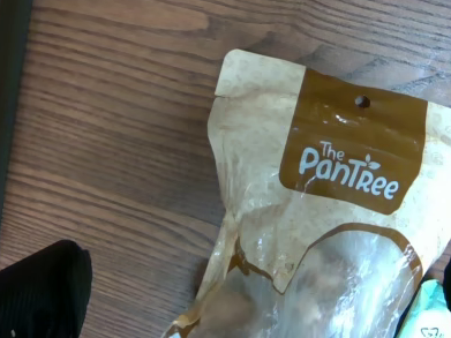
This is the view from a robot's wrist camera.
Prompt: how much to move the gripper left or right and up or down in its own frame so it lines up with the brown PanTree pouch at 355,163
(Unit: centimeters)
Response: right 4.5; down 2.2

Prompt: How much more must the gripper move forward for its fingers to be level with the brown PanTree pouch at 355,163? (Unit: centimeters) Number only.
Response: 8.6

